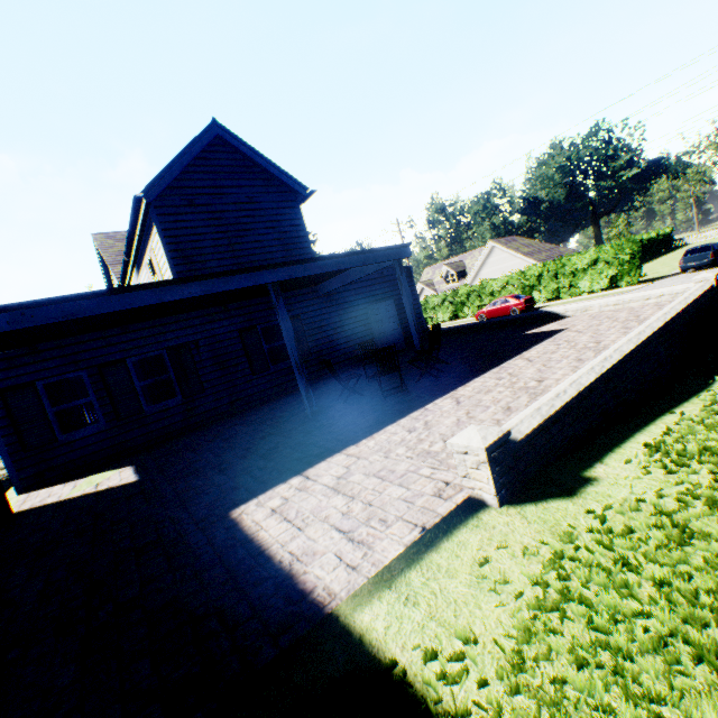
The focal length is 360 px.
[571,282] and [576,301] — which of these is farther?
[571,282]

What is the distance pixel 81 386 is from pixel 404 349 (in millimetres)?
15598

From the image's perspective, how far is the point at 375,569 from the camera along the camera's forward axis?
2.80m

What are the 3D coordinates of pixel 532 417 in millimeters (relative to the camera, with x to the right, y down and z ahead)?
(1926, 654, 3988)

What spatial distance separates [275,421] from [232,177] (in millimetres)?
8846

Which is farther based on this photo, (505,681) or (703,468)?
(703,468)

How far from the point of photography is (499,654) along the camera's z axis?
6.66 feet

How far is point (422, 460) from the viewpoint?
4445mm

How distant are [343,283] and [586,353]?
7.91 metres

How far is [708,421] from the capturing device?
164 inches

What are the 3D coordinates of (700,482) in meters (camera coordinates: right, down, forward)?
(2.93, 1.06, 3.08)

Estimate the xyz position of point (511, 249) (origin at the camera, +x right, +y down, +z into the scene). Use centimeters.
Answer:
(1761, -1267, 4159)

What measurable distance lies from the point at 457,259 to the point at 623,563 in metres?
54.7

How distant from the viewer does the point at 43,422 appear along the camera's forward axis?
29.9 ft

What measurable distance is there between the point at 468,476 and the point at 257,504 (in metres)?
2.64

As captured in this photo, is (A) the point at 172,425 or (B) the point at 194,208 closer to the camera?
(A) the point at 172,425

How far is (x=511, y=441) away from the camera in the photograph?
11.9 feet

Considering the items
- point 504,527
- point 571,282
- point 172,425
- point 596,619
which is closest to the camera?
point 596,619

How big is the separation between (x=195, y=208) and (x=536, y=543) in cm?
1274

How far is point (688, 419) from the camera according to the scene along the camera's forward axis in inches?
173

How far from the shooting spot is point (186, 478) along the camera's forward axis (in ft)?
20.9

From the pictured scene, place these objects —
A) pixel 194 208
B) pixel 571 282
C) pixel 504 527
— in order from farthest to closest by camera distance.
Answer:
pixel 571 282 → pixel 194 208 → pixel 504 527

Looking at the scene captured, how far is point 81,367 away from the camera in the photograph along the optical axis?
9.66 metres
